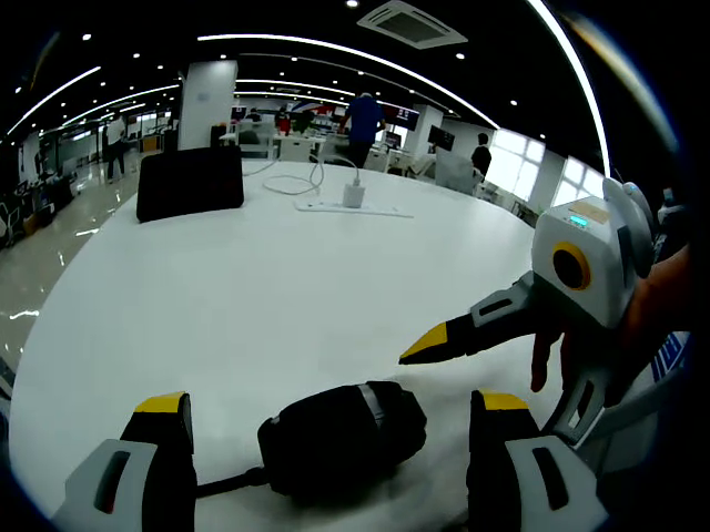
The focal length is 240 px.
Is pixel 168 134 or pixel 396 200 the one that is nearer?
pixel 396 200

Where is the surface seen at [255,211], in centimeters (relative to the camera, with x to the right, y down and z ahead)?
(-16.6, -12.9, 40.9)

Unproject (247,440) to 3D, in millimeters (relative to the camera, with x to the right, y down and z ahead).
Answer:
(-66, 111, 125)

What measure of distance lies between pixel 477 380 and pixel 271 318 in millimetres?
218

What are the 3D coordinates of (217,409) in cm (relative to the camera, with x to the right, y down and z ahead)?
(-9.3, 9.6, 13.7)

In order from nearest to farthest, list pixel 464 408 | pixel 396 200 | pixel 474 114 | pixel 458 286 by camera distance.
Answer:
pixel 464 408, pixel 458 286, pixel 396 200, pixel 474 114

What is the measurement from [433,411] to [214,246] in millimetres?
329

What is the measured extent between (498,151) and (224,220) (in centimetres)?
673.7

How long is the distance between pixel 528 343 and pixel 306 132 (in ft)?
12.707

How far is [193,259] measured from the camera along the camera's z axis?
0.865ft

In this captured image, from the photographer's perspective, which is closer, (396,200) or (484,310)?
(484,310)

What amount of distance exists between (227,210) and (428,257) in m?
0.377

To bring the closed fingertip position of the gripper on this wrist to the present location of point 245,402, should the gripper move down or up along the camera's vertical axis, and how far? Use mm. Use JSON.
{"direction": "down", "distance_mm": 33}

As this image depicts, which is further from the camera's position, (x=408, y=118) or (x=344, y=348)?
(x=408, y=118)

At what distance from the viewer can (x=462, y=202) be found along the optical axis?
92.2 cm

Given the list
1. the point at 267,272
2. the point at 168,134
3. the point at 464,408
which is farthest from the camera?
the point at 168,134

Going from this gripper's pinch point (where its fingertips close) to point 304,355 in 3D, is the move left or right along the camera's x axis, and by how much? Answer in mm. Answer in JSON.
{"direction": "left", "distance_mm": 37}

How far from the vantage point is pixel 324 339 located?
0.212 m

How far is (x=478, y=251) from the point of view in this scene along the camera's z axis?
476mm

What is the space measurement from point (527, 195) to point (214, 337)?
241.49 inches

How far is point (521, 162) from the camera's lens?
3.916 metres

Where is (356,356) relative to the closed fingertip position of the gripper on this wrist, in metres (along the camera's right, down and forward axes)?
(0.008, 0.010, 0.088)

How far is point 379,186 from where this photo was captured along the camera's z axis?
747mm

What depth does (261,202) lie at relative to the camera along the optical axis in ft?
1.465

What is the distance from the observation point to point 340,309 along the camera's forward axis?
9.73 inches

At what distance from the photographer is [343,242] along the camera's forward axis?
1.206 ft

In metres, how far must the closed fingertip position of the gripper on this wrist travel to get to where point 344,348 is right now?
0.093
